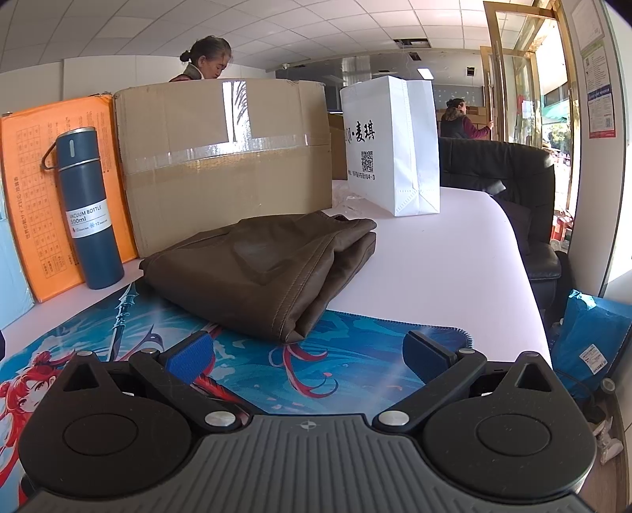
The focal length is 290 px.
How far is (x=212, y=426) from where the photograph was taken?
54 millimetres

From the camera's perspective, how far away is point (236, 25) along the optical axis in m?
2.90

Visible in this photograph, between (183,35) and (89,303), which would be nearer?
(89,303)

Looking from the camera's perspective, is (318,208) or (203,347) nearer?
(203,347)

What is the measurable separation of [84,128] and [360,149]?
0.51m

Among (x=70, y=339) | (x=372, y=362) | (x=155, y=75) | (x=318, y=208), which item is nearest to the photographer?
(x=372, y=362)

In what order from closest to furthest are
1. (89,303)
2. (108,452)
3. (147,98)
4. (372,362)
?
1. (108,452)
2. (372,362)
3. (89,303)
4. (147,98)

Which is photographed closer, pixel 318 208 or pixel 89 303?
pixel 89 303

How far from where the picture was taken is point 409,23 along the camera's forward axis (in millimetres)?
2871

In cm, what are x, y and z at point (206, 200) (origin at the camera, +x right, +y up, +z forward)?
(-17.0, 10.6, 48.0)

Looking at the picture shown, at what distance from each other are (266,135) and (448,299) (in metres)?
0.42

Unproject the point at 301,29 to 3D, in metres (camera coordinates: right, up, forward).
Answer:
(-0.066, 3.355, 3.265)

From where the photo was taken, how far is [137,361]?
80 mm

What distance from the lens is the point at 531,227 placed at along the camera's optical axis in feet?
4.03

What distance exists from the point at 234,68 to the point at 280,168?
5385 mm

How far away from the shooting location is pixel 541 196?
1158mm

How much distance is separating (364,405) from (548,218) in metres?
1.63

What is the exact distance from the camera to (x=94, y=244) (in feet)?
1.09

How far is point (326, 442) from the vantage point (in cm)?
5.0

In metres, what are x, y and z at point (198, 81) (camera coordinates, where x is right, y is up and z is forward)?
(-0.181, 0.306, 0.407)

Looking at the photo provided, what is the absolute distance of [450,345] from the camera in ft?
0.67

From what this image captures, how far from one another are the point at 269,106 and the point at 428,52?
5.23m

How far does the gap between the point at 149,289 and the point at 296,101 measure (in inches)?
17.44
